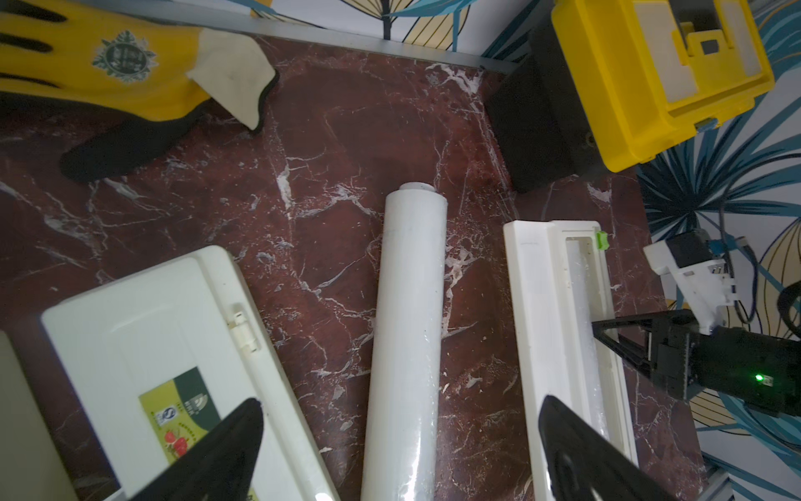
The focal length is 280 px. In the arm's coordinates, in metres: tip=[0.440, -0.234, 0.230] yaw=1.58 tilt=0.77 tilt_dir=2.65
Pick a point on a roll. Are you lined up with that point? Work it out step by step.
Roll: pixel (404, 374)
Where the gripper would land if lowered straight down: (312, 341)
Gap right in the image ≈ 0.072 m
Gap up in the image ≈ -0.025 m
Image right, in the arm's axes = (cos(yaw), sin(yaw)) = (cos(1.58), sin(1.58)) = (-0.009, 1.000)
Image up, in the arm's axes = (-sin(yaw), cos(yaw)) = (-1.000, -0.009)
Move = gap right × image right + gap up × image up = 0.072 × (-0.009, 1.000) + (-0.025) × (-1.000, -0.009) = (0.024, 0.072) m
New position = tip + move = (0.440, -0.234) + (0.024, 0.072) = (0.464, -0.162) m
Distance to move = √(0.024² + 0.072²) = 0.076 m
Lined up (within 0.02 m)? 0.076 ≥ 0.02, so no
